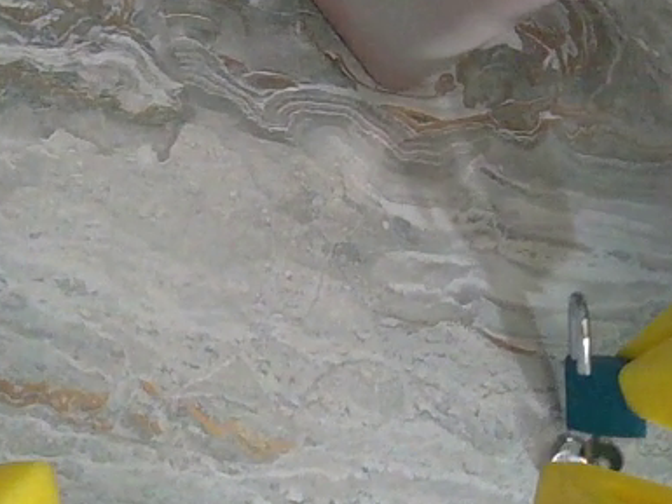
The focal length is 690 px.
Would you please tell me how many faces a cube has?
A cube has six faces.

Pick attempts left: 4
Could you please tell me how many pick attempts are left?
There are 4 pick attempts left.

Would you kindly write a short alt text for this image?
A teal padlock by yellow gripper fingers on a grey, marble-patterned surface.

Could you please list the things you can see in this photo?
I can see a teal padlock, some shiny metal beside it, yellow gripper fingers, a smooth pinkish-brown object and a stone-patterned surface.

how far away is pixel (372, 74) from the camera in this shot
The camera is separated from pixel (372, 74) by 22.2 cm.

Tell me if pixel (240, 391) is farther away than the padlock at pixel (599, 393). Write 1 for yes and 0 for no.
0

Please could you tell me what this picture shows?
It shows a close view of a grey, swirly stone-patterned surface with a teal padlock near yellow gripper fingers at the lower right and part of a pinkish-brown object at the top.

